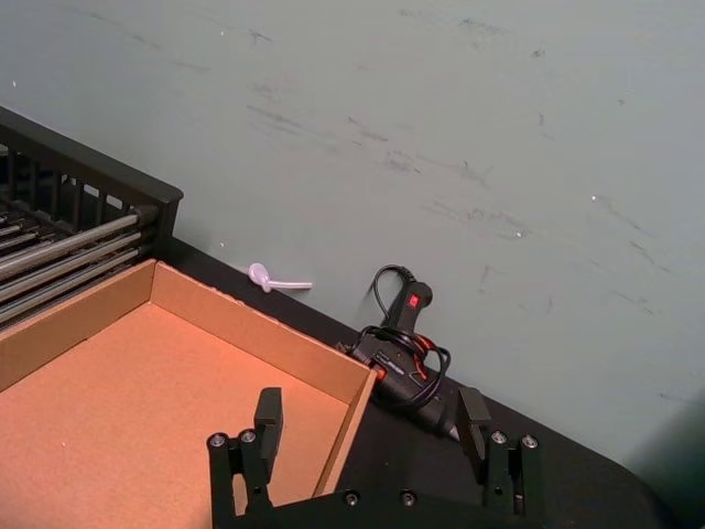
Q1. Let me know whether the brown box at 353,385 is farther from the camera than 270 millimetres. Write 1 for yes and 0 for no.
A1. 1

Q2. Let me know whether pixel 122,66 is farther from the camera than 300 millimetres. Write 1 for yes and 0 for no.
A2. 1

Q3. Let me know whether pixel 110,53 is farther from the camera than 250 millimetres. Write 1 for yes and 0 for no.
A3. 1

Q4. Let me know whether pixel 40,489 is farther from the camera than 97 millimetres. Write 1 for yes and 0 for no.
A4. 1

Q5. Let me know whether pixel 523,454 is farther from the camera than 370 millimetres. Write 1 for yes and 0 for no.
A5. 0

Q6. Let me know whether pixel 90,106 is farther from the camera than 300 millimetres. Write 1 for yes and 0 for no.
A6. 1

